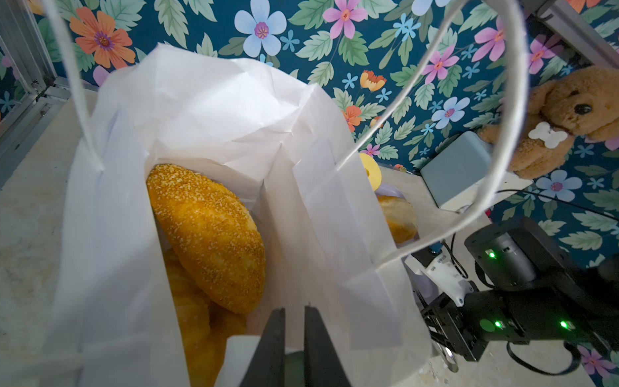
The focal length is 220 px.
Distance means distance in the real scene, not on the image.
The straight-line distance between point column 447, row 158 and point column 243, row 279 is 64 centimeters.
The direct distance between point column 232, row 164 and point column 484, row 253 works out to 30 centimeters.
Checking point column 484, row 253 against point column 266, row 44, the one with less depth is point column 484, row 253.
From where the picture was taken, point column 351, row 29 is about 41 centimeters away.
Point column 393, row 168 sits 70 centimeters from the camera.
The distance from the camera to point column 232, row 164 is 22 centimeters.
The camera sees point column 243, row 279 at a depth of 20 centimeters.
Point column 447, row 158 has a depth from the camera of 64 centimeters.
